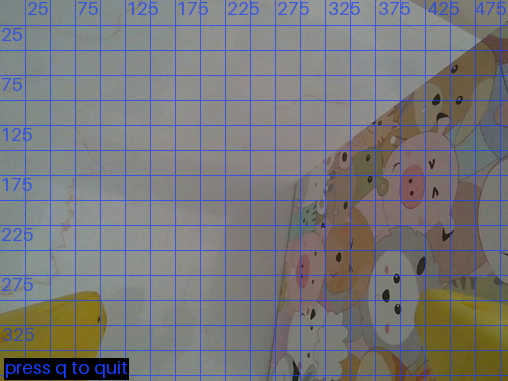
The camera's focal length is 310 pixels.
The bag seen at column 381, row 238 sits 108 mm from the gripper's fingertips.
